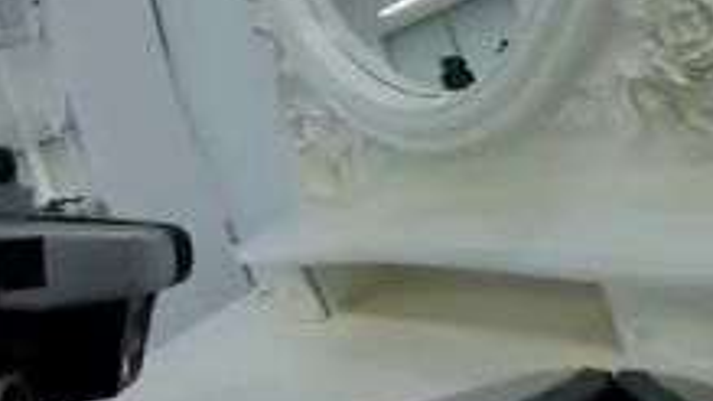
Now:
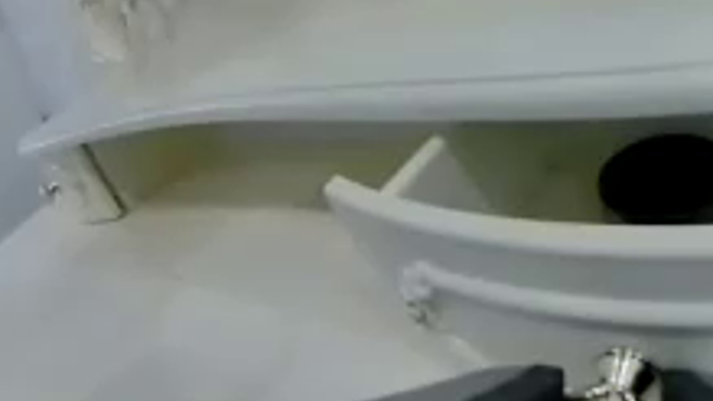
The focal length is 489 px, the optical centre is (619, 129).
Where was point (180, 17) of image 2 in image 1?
[388, 173]
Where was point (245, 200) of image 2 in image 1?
[438, 317]
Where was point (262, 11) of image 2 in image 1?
[459, 178]
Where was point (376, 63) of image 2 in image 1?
[567, 241]
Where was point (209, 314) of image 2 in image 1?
[421, 397]
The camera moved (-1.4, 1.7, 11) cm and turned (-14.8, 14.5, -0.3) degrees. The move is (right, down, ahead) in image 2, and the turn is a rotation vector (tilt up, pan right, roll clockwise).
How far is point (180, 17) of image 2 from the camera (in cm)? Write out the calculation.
In image 1: (388, 173)
Lens distortion: too large to triangulate
Depth by eye ≈ 32.7 cm
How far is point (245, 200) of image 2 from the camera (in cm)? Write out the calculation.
In image 1: (438, 317)
Lens distortion: too large to triangulate
Depth by eye ≈ 29.8 cm
